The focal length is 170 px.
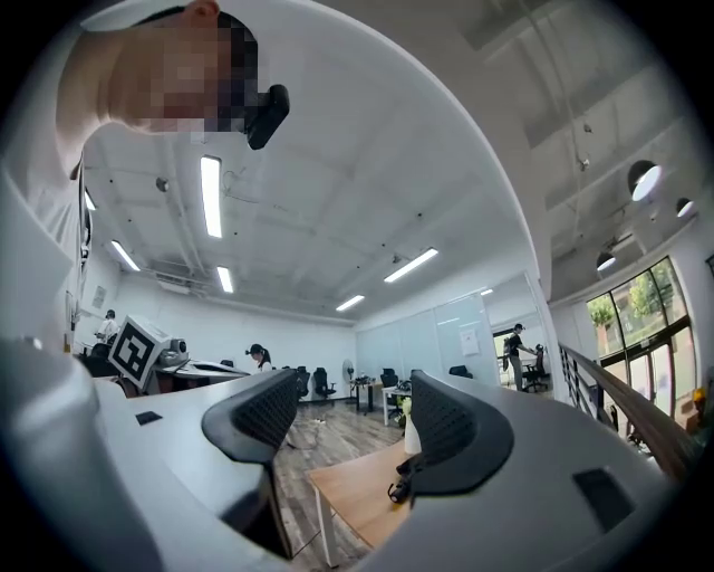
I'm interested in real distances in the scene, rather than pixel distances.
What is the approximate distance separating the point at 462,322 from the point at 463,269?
114.9 centimetres

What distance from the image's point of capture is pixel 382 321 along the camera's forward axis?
521.5cm

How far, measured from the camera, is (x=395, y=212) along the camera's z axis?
9.838 ft

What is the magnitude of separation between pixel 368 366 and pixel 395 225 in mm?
4315

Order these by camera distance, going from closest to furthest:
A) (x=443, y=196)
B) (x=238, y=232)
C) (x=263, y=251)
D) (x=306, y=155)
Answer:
(x=306, y=155) → (x=443, y=196) → (x=238, y=232) → (x=263, y=251)

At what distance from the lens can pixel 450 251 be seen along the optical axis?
3759mm

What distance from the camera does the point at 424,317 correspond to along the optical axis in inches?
156.08

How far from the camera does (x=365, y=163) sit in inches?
85.06

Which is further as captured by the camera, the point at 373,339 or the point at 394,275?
the point at 373,339

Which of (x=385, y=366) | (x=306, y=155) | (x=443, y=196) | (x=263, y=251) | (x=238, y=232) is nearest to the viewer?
(x=306, y=155)

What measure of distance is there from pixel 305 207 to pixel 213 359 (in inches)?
182.67

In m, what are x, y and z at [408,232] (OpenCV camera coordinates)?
(1.075, -1.115, 3.396)

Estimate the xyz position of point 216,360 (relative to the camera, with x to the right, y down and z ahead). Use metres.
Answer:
(-3.885, 2.056, 3.632)

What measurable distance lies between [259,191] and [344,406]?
18.097ft

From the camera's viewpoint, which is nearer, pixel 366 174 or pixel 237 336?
pixel 366 174

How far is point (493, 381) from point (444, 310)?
1781 mm

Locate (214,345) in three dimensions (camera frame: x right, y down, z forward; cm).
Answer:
(-401.2, 168.3, 375.0)

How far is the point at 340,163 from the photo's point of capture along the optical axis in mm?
2154

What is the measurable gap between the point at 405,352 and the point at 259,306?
14.519 feet

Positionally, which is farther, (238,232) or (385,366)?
(385,366)

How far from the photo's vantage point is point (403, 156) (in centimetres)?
204.3

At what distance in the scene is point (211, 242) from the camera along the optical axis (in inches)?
125.48

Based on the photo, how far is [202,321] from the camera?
3.80m
